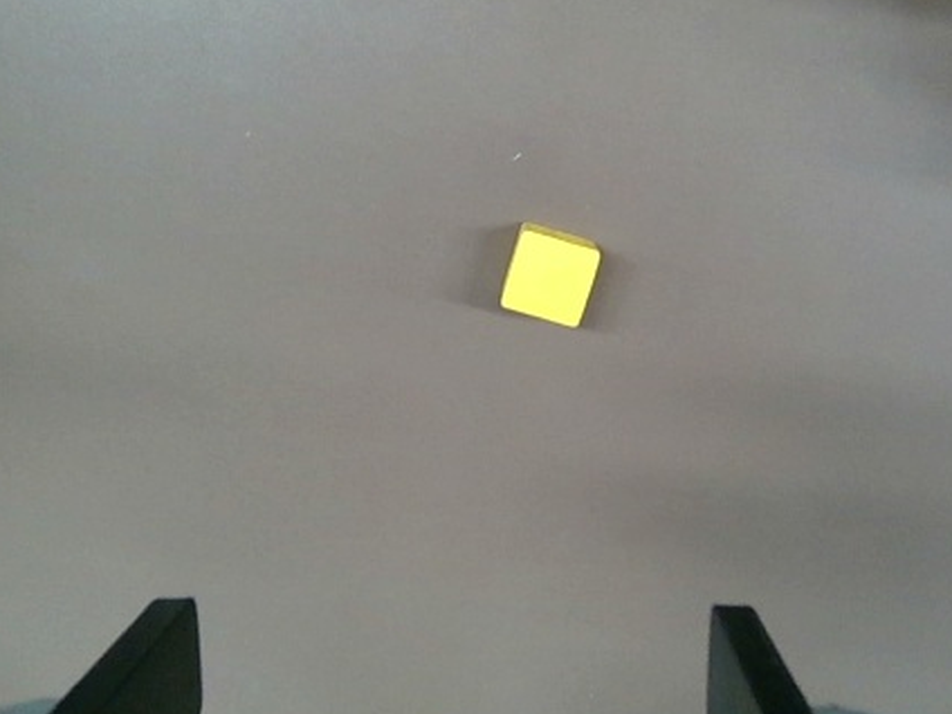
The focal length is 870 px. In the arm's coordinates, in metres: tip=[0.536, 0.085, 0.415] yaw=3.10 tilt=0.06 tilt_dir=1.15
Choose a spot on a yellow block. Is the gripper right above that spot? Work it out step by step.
Yellow block: at (555, 263)
Going straight down, the gripper lands at: (510, 302)
Offset right in the image ~ 0.028 m
Offset up in the image ~ 0.023 m
Image right, in the arm's axes = (cos(yaw), sin(yaw)) = (cos(3.10), sin(3.10)) = (-0.999, 0.042)
Image up, in the arm's axes = (-sin(yaw), cos(yaw)) = (-0.042, -0.999)
Move = offset right * image right + offset up * image up = 0.028 * (-0.999, 0.042) + 0.023 * (-0.042, -0.999) = (-0.029, -0.022) m
New position = tip + move = (0.536, 0.085) + (-0.029, -0.022) = (0.507, 0.063) m
Distance to move = sqrt((-0.029)**2 + (-0.022)**2) = 0.036 m
Lined up (within 0.02 m)? 0.036 >= 0.02, so no
